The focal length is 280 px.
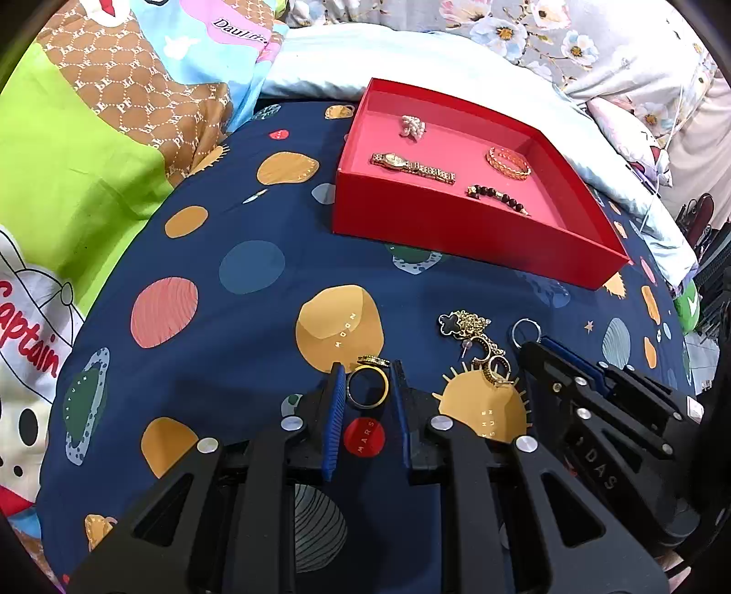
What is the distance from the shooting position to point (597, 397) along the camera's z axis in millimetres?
89

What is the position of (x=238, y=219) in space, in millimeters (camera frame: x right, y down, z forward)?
(-89, -54, 177)

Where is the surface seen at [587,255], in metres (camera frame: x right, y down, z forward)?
(0.165, -0.031, 0.161)

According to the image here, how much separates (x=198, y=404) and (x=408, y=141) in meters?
0.297

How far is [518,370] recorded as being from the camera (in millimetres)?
149

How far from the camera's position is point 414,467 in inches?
2.52

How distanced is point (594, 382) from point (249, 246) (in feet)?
0.706

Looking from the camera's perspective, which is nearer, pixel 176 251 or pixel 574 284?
pixel 176 251

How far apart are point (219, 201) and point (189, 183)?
5.2 cm

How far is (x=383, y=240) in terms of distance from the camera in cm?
17.8

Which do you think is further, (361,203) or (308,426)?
(361,203)

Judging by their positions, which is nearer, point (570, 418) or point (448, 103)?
point (570, 418)

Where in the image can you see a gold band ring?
[367, 383]

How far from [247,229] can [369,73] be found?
315 mm

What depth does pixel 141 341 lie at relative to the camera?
120 mm

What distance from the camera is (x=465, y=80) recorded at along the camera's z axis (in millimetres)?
400

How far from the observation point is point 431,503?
0.105 m

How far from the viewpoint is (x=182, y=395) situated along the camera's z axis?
11.1 cm
